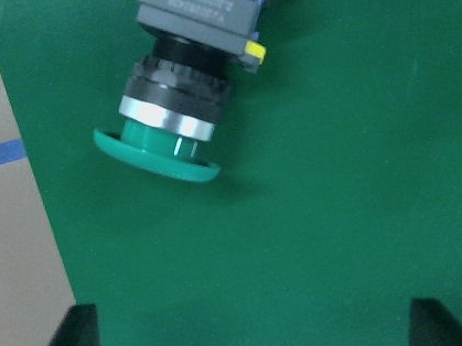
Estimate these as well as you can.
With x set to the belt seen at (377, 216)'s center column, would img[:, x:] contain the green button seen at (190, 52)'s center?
No.
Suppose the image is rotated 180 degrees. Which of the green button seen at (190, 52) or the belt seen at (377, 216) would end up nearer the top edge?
The belt.
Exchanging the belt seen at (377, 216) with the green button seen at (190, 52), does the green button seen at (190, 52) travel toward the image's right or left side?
Right.
